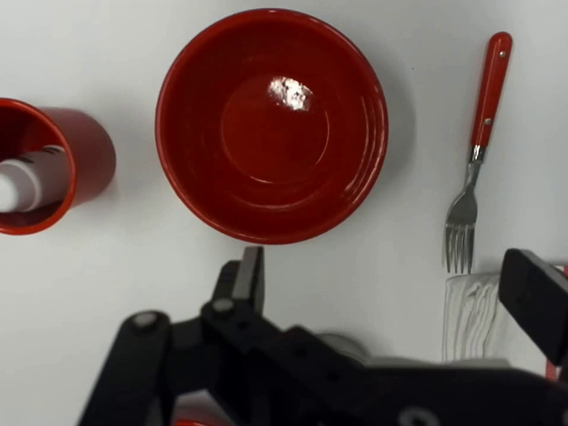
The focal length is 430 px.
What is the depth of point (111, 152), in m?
0.36
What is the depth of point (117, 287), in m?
0.40
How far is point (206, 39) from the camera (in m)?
0.28
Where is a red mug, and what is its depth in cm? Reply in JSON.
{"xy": [89, 151], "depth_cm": 31.8}
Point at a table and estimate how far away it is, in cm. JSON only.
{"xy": [333, 284], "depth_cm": 39.0}
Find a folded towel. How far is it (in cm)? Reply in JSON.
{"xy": [473, 308], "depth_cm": 38.3}
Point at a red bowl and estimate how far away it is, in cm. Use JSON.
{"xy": [274, 141], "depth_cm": 35.3}
